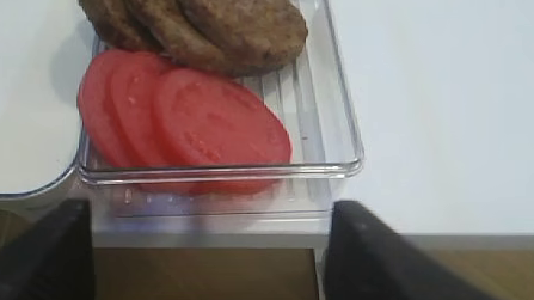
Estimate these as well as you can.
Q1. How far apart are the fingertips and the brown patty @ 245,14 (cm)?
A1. 23.0cm

